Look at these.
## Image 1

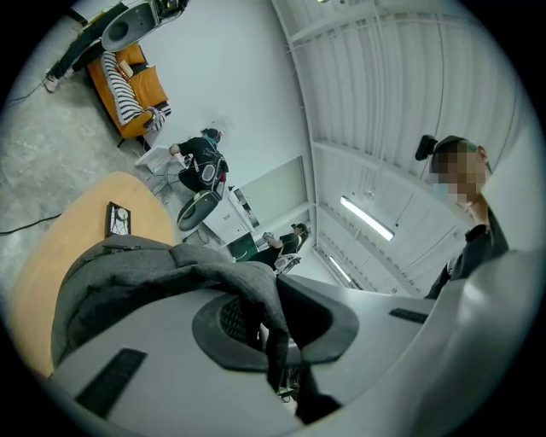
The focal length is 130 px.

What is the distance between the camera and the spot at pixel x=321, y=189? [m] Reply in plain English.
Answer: It's roughly 3.19 m from the lens.
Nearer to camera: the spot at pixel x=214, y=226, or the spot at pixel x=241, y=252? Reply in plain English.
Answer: The spot at pixel x=214, y=226, I think.
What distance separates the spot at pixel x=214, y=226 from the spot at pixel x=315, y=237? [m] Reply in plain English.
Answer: About 3.98 m.
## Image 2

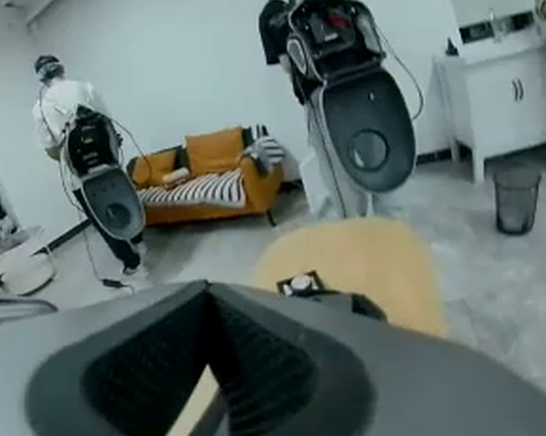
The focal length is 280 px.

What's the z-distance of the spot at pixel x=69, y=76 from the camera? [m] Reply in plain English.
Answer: Somewhere near 2.27 m.
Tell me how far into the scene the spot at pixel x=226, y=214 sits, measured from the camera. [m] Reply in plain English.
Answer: Looks like 1.98 m.
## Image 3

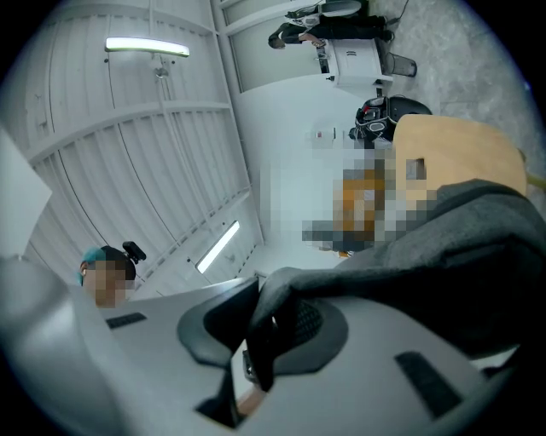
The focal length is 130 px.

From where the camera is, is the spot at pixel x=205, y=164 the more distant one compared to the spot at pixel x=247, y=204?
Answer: No.
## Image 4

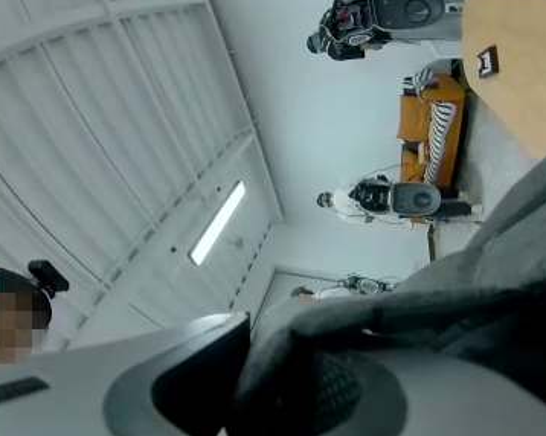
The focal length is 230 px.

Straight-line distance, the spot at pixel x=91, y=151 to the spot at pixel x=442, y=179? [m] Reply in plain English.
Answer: Around 3.30 m.
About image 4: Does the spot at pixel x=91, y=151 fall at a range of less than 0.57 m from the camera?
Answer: No.
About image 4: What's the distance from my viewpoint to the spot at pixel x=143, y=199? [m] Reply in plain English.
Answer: Its depth is about 1.86 m.
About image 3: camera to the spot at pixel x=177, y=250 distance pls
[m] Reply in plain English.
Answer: 1.62 m.
